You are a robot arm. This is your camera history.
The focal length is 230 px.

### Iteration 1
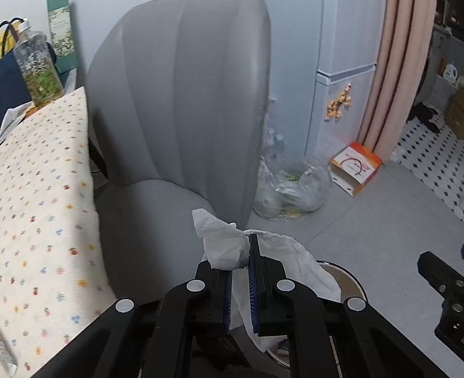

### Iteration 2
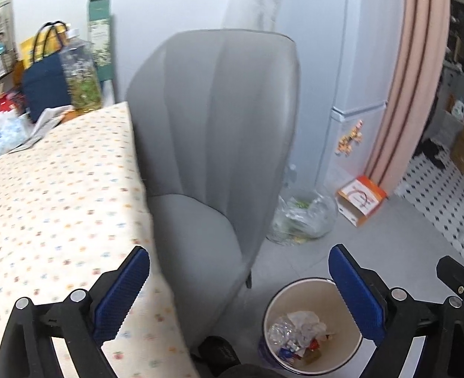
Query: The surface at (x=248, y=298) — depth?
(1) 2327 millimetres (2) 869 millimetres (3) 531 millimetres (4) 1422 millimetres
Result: 2
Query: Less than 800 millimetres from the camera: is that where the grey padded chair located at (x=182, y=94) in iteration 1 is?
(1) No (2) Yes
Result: 2
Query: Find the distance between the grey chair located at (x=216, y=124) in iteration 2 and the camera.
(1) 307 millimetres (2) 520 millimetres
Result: 2
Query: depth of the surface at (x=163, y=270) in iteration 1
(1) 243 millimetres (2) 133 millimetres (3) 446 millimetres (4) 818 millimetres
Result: 3
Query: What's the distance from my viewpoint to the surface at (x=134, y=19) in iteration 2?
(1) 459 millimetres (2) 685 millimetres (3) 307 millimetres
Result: 2
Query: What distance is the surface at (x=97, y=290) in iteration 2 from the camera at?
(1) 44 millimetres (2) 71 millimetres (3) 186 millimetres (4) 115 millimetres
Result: 2
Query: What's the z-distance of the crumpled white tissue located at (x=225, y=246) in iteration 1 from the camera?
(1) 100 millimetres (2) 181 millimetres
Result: 1
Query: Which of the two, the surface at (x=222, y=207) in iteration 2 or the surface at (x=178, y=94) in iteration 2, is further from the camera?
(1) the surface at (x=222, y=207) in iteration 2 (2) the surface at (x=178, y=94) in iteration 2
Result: 1
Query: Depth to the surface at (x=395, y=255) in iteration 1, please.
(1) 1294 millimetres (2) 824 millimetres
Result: 2
